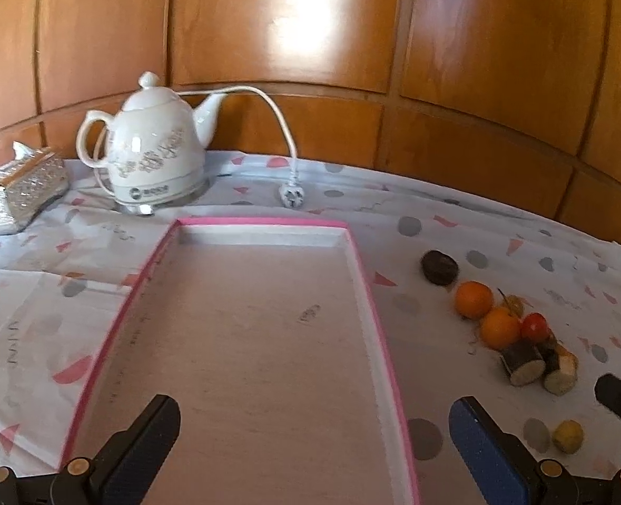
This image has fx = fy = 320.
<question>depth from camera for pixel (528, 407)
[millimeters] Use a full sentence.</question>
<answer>As far as I can tell, pixel (528, 407) is 194 millimetres from the camera.</answer>
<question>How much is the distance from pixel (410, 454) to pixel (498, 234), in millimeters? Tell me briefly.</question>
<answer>The estimated distance from pixel (498, 234) to pixel (410, 454) is 358 millimetres.</answer>
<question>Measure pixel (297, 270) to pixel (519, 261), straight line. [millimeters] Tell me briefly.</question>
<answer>The distance from pixel (297, 270) to pixel (519, 261) is 318 millimetres.</answer>
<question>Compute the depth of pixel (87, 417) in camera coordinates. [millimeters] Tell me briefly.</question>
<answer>The z-distance from the camera to pixel (87, 417) is 147 millimetres.</answer>
